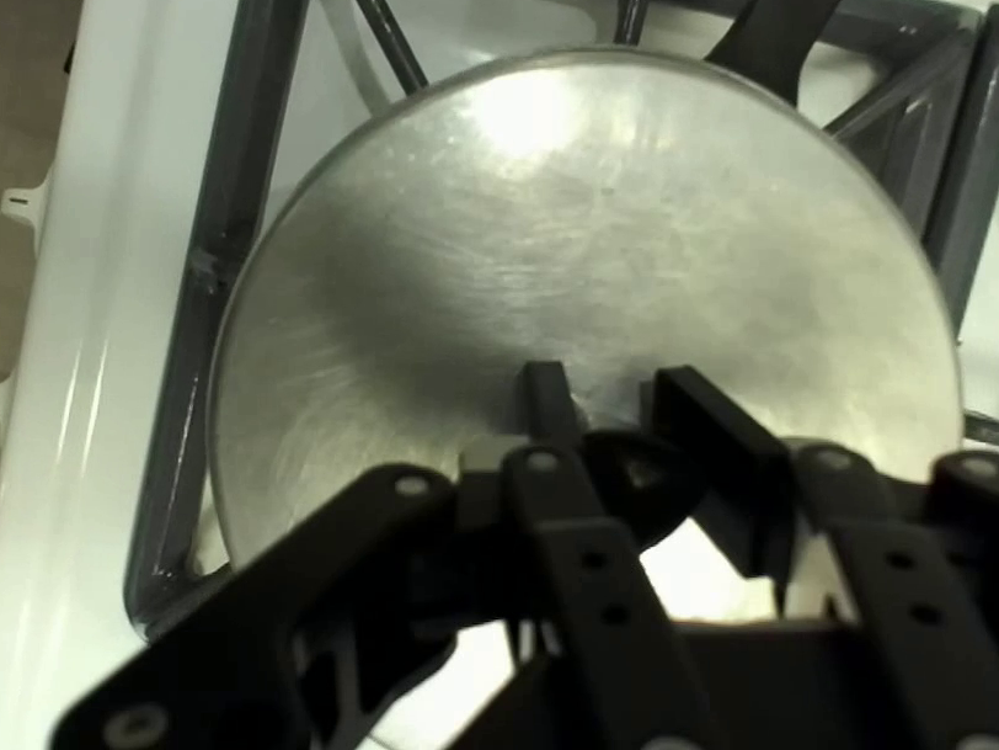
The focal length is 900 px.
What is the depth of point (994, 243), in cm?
31.1
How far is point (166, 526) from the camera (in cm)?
29.3
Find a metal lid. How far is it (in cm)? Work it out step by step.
Location: (593, 212)
Edges: (221, 329), (917, 243)
Apparent size = sqrt((917 - 221)^2 + (329 - 243)^2) = 701 px
Physical size: about 13.2 cm
Depth = focal length * physical size / apparent size = 900 * 13.2 / 701 = 16.9 cm
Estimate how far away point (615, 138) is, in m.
0.17
